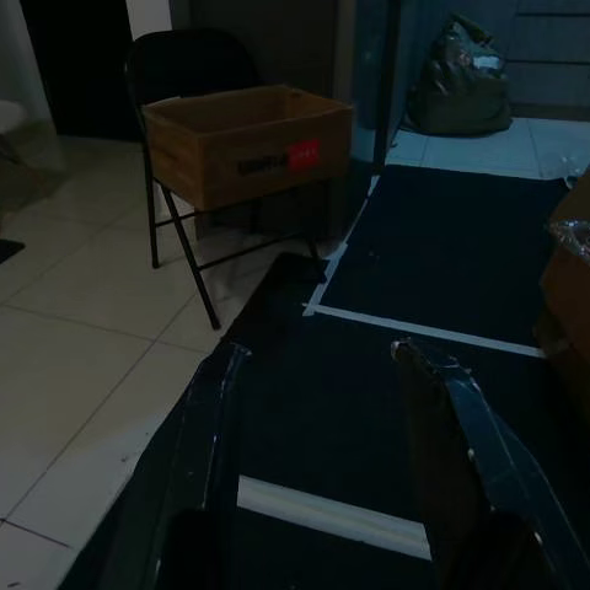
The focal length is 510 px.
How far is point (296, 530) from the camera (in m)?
0.931
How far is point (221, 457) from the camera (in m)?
0.075
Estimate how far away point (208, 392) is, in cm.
8.3
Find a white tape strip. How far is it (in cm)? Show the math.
Position in the image: (331, 516)
Edges: (331, 532), (339, 503)
Apparent size = √((339 − 331)² + (532 − 503)²) = 30 px
Actual size ≈ 5.8 cm
Depth = focal length × actual size / apparent size = 510 × 5.8 / 30 = 98.6 cm
